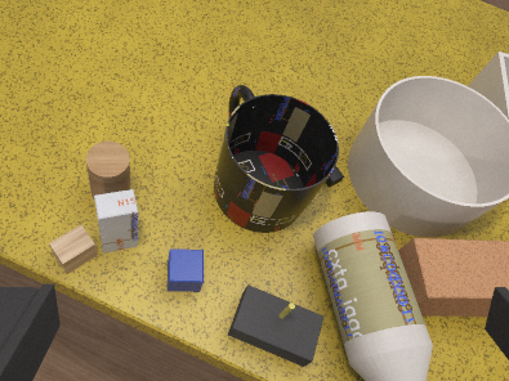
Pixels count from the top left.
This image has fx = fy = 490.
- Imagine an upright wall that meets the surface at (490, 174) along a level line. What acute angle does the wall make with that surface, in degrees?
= 2
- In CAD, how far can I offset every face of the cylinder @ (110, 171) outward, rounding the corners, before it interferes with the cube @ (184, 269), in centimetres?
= 6.4
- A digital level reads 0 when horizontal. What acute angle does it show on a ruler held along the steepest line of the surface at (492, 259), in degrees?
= 0
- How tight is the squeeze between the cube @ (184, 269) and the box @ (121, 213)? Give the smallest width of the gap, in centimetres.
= 2.7
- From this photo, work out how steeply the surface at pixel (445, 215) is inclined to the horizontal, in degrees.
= 88
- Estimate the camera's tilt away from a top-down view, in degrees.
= 31
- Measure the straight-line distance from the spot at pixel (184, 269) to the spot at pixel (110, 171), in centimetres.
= 9.3
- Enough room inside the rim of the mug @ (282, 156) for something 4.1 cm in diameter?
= Yes
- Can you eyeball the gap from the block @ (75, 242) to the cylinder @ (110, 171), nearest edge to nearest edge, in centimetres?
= 3.1
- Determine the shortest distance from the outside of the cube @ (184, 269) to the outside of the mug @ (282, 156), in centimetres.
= 4.5
